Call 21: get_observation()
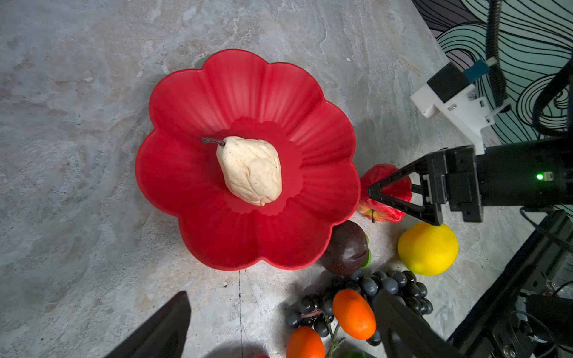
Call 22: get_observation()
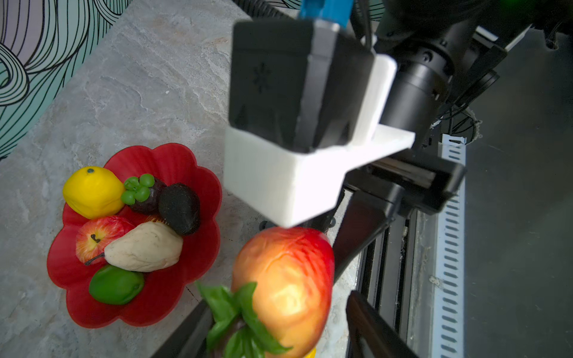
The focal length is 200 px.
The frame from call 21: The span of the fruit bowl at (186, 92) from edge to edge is 24.6cm.
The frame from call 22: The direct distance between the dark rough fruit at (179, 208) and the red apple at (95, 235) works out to 11.3cm.
